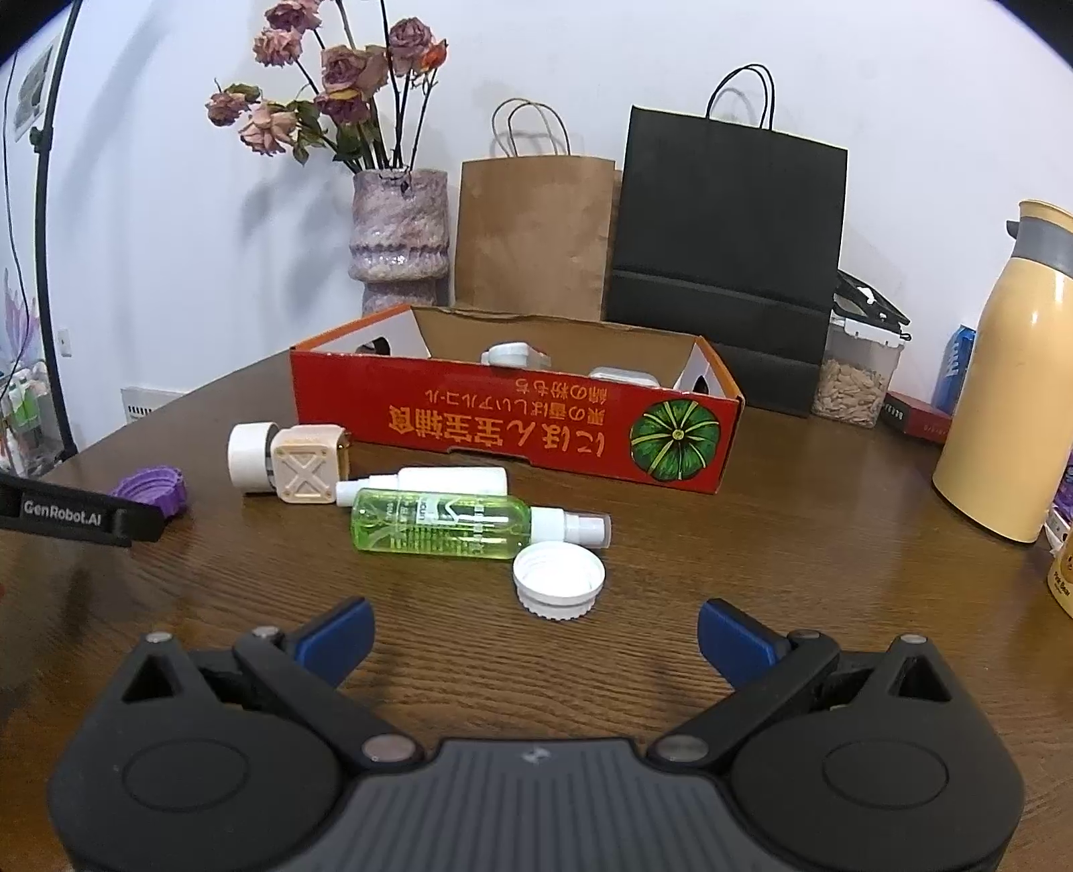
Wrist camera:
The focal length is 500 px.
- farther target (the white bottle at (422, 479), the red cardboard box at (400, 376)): the red cardboard box
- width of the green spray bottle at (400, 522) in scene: 31 millimetres
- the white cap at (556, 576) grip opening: 40 millimetres
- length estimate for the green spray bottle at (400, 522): 130 millimetres
